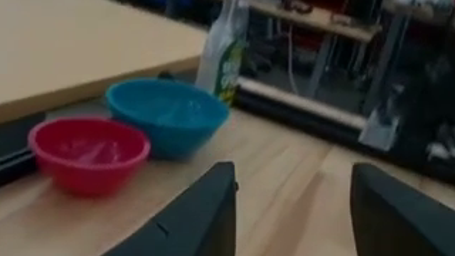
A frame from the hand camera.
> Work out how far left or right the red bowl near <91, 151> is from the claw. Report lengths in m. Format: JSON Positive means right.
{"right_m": -0.196}
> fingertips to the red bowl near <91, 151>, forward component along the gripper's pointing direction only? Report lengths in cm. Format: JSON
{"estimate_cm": 36.0}
